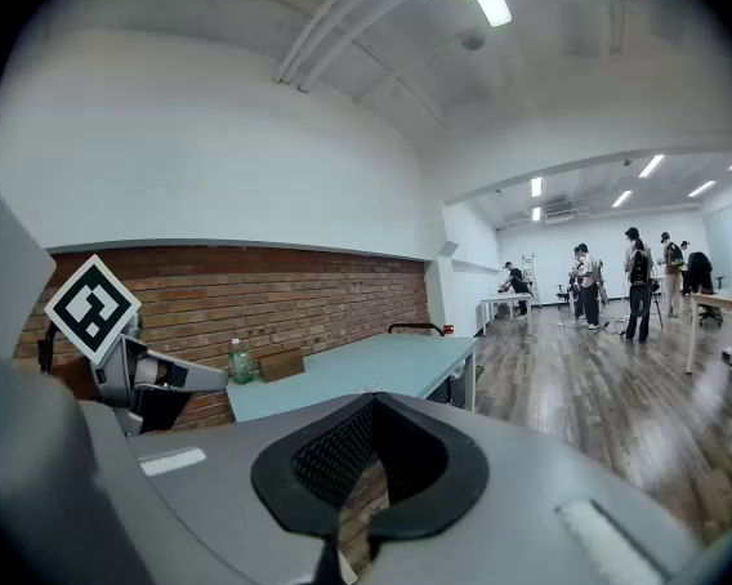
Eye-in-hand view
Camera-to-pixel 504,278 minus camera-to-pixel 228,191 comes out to 14.6 feet.
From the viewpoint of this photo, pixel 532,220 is 15.0 feet away.
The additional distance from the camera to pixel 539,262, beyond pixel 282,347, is 12.0 feet.
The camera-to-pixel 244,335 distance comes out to 3.0 feet.
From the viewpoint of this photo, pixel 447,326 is 5.9 feet away.
